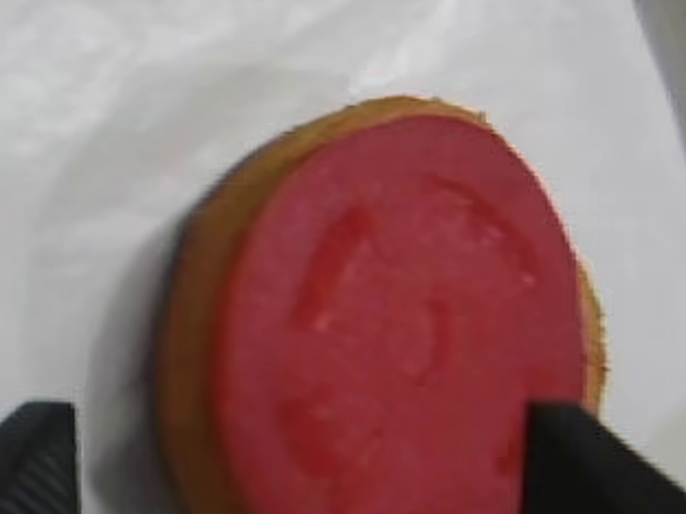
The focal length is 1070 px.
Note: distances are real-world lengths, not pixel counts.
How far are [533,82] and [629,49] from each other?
3.1 centimetres

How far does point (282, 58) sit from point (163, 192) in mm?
34

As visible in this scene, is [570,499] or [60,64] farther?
[60,64]

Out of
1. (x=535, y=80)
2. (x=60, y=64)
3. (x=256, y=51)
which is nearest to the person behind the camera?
(x=60, y=64)

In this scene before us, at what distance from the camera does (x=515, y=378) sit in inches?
7.91

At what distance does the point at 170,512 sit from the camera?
0.618 feet

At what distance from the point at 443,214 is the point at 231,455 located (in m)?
0.055

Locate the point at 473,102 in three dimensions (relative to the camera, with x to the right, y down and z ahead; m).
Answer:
(0.027, -0.032, 0.221)

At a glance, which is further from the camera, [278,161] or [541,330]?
[541,330]

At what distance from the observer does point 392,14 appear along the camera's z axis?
0.682 feet

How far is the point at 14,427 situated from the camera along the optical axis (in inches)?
4.24

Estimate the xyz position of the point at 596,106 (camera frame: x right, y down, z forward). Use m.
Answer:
(0.057, -0.034, 0.242)

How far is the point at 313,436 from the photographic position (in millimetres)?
176

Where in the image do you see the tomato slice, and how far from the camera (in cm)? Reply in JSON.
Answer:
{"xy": [396, 348], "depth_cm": 18.4}

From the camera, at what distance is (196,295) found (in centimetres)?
17.2

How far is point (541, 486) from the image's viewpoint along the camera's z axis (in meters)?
0.111

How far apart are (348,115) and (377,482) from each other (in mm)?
63

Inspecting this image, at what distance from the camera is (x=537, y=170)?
233mm
